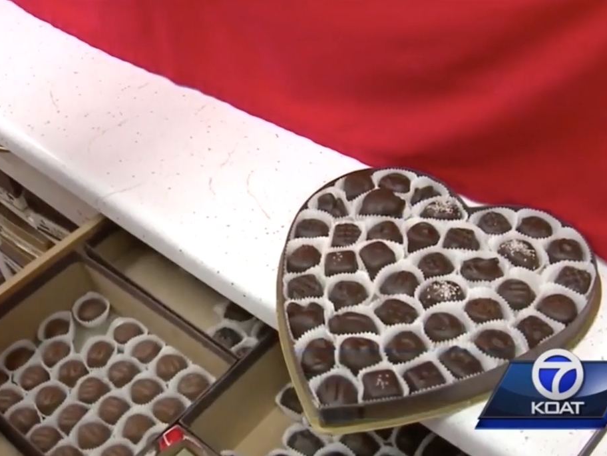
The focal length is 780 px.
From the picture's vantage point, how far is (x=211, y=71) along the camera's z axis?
1102 mm

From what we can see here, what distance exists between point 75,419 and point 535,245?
1.96 feet

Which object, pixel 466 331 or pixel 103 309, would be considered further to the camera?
pixel 103 309

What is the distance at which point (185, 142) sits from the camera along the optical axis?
1.05 meters

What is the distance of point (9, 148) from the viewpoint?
112 cm

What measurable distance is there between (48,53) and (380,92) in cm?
61

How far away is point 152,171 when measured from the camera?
1.02m

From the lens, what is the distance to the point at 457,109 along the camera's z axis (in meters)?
0.86

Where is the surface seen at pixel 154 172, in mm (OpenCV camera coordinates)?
(-194, -72, 1017)

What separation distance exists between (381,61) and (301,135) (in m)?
0.19

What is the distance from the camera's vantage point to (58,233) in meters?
1.28

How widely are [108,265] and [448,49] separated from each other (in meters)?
0.52

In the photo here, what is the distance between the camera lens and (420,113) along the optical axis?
90cm

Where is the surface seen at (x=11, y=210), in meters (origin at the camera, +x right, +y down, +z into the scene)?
(-0.52, -0.03, 1.39)

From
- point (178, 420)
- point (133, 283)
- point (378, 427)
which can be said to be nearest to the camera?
point (378, 427)

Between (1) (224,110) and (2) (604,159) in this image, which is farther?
(1) (224,110)

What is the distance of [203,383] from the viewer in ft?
3.23

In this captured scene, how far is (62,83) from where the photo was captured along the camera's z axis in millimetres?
1183

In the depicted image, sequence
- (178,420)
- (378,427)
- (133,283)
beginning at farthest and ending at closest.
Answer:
(133,283) > (178,420) > (378,427)

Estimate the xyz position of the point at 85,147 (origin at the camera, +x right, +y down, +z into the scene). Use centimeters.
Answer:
(-30, -11, 107)

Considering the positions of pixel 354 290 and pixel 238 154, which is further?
pixel 238 154

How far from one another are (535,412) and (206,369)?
44 cm

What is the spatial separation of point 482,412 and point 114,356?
52 cm
